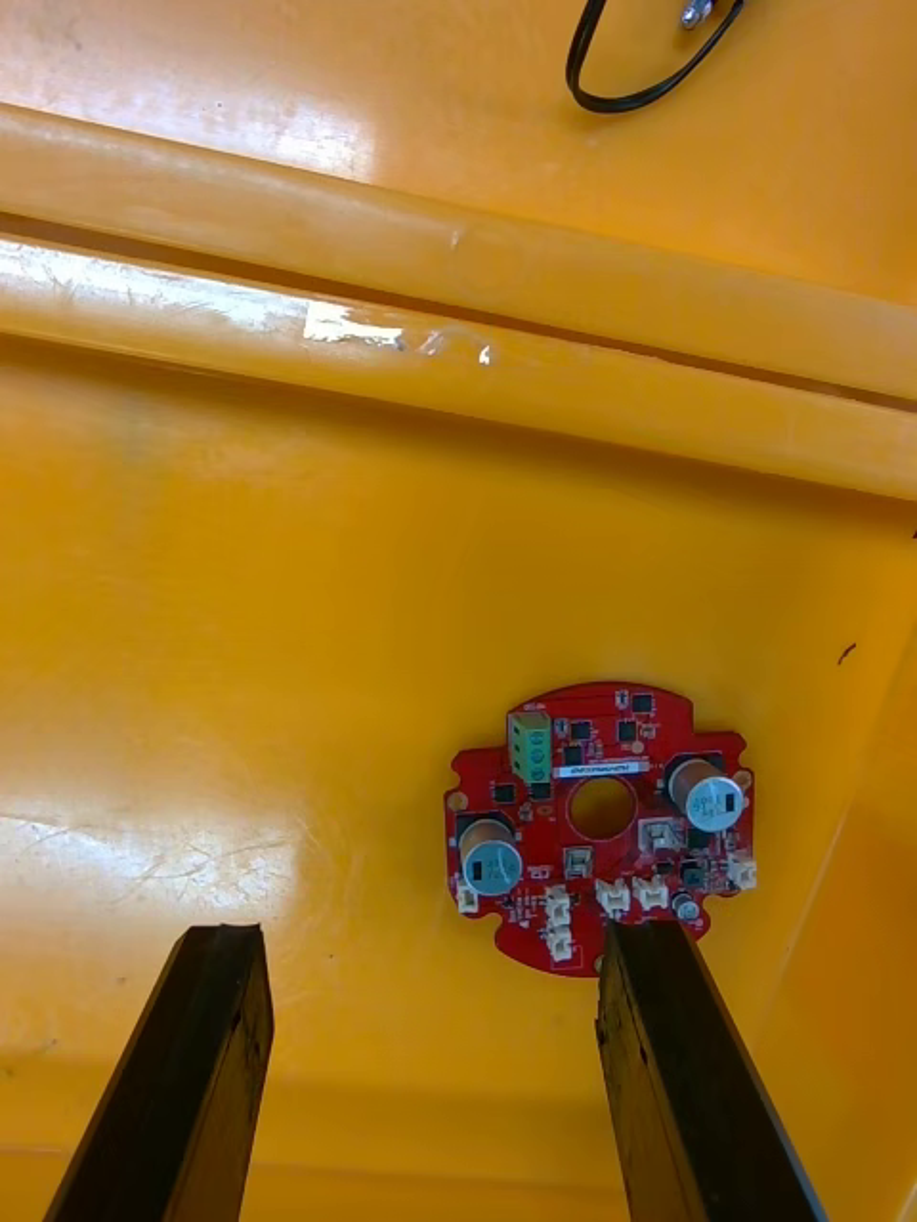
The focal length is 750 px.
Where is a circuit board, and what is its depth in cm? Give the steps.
Location: (598, 823)
Edge pixels: (446, 832), (751, 826)
Span in pixels = √((751 − 446)² + (832 − 826)²) = 305 px
True span ≈ 9.2 cm
Depth = focal length × true span ÷ span in pixels = 750 × 9.2 ÷ 305 = 22.6 cm
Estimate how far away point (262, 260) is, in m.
0.119
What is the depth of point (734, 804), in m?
0.206
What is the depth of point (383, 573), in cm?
20.1
